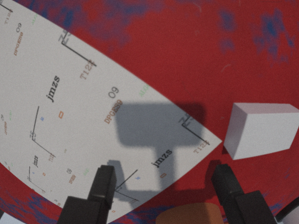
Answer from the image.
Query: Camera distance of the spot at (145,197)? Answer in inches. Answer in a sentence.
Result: The camera is separated from the spot at (145,197) by 4.8 inches.
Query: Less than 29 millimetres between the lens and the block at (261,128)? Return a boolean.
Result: false
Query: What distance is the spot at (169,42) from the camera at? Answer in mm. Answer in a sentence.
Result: Measured from the camera, the spot at (169,42) is 70 millimetres away.
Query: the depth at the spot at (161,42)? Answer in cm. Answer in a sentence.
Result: The depth of the spot at (161,42) is 7.0 centimetres.
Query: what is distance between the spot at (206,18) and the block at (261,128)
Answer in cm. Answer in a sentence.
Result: A string stretched from the spot at (206,18) to the block at (261,128) would measure 7.1 centimetres.
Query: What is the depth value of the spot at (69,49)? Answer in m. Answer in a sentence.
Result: The camera sees the spot at (69,49) at a depth of 0.071 metres.
